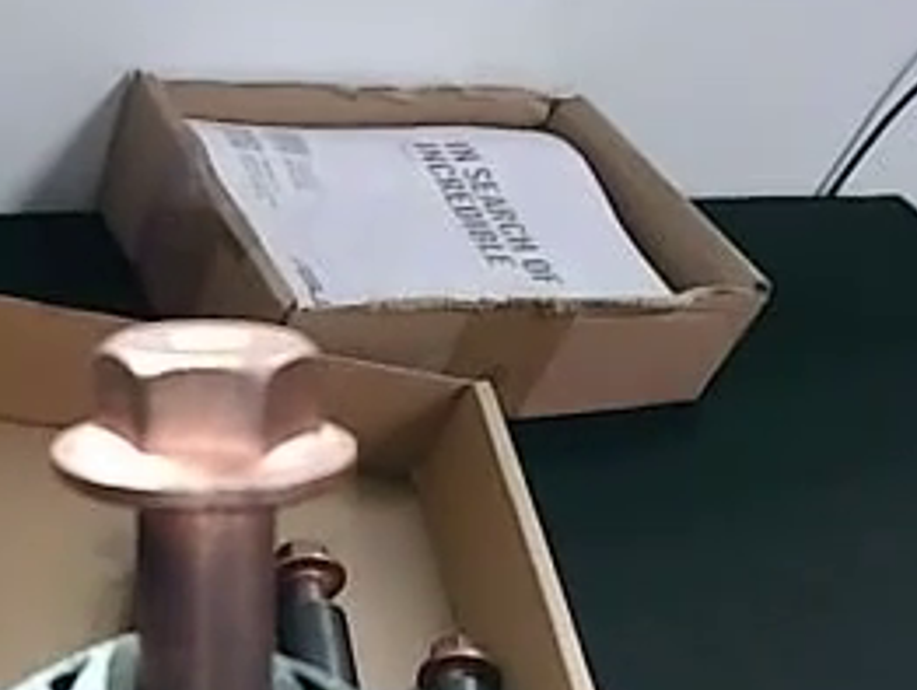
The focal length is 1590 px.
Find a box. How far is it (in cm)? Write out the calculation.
Pixel: (554, 359)
Edges: (117, 132), (752, 316)
Size in pixels = sqrt((752 - 117)^2 + (316 - 132)^2) = 661 px
Physical size: about 21.6 cm
Distance = focal length * physical size / size in pixels = 1590 * 21.6 / 661 = 52.0 cm
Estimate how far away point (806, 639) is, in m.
0.493
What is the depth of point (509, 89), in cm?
56.6
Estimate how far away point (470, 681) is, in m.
0.377
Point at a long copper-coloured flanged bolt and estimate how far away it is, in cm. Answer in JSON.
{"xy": [204, 436], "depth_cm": 11.4}
